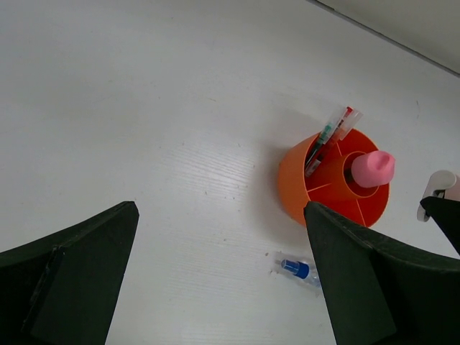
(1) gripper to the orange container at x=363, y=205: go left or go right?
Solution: right
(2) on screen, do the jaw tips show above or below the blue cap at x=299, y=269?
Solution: above
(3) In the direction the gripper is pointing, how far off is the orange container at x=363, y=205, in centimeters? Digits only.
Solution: 15.1
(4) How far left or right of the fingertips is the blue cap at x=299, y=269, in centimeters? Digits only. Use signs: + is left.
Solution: -10.6
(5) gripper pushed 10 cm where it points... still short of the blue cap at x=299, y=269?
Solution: nope
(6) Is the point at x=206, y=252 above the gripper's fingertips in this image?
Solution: nope
